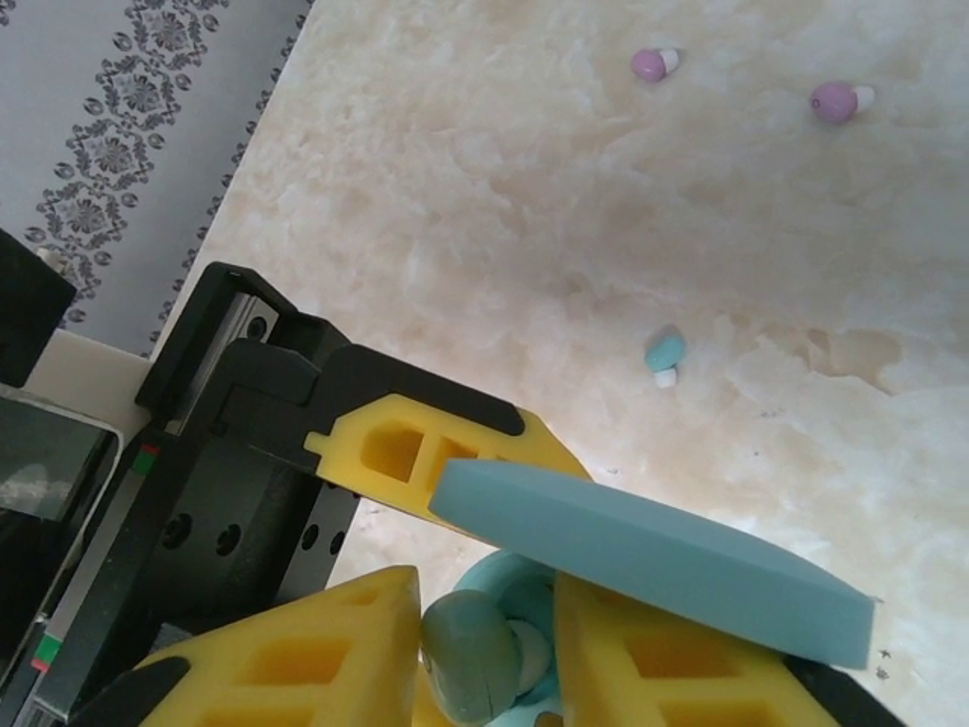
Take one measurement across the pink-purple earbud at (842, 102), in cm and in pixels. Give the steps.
True size ≈ 1.9 cm
Edges: (842, 82), (842, 123)
Apparent size = 123 - 82 = 41 px
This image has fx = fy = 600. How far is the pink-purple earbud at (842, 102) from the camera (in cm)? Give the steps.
Distance from the camera = focal length · true size / apparent size = 600 · 1.9 / 41 = 27.8 cm
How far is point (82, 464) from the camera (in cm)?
11.5
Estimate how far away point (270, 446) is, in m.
0.108
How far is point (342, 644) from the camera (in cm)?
6.9
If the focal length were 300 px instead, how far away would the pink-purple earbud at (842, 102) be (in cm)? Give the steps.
Distance from the camera = focal length · true size / apparent size = 300 · 1.9 / 41 = 13.9 cm
